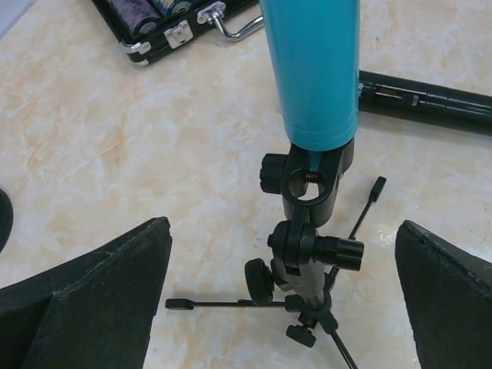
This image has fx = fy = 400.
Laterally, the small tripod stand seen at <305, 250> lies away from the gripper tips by 1.0 centimetres right.
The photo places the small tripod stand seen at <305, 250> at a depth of 14.7 centimetres.
